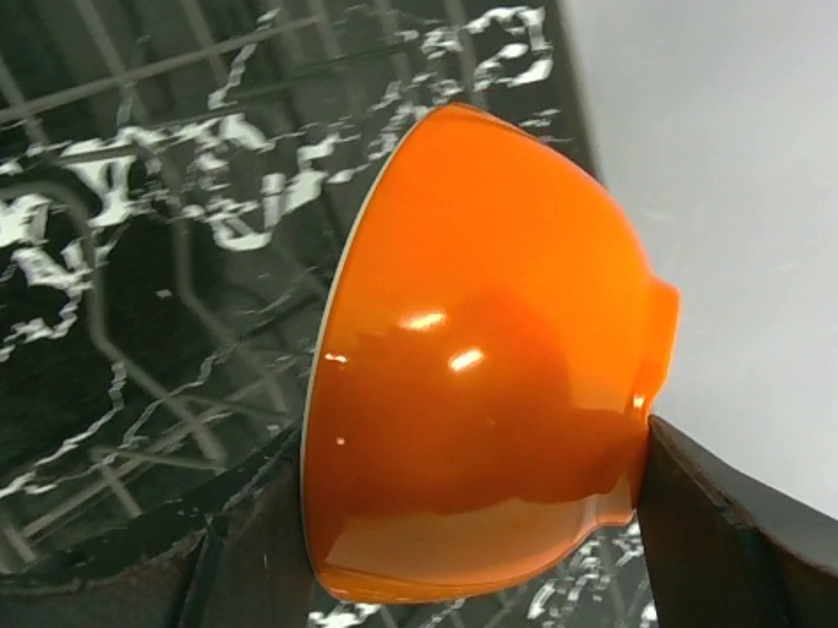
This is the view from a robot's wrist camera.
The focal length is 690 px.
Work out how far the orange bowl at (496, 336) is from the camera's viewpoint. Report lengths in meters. 0.110m.
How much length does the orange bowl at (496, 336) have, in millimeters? 87mm.
